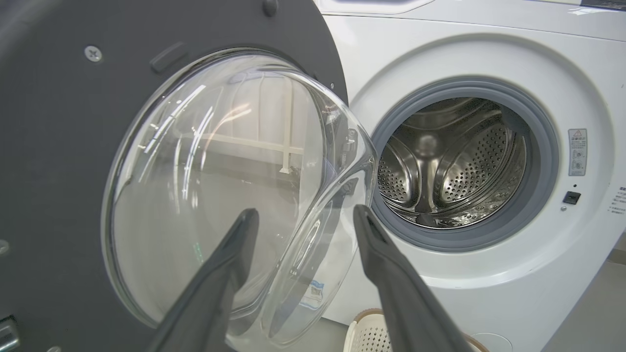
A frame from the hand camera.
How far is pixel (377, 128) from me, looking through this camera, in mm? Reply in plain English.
Pixel (377, 128) sits 438mm from the camera.
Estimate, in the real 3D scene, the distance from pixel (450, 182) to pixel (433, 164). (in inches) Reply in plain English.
Measured point to point, pixel (450, 182) and pixel (433, 164) are 3.0in apart.
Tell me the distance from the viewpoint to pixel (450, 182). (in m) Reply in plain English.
The depth of pixel (450, 182) is 0.732m.
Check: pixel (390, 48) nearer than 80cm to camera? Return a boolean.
true
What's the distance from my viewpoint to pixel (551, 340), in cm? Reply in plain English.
The camera is separated from pixel (551, 340) by 45.7cm.
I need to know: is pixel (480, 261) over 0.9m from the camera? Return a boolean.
false
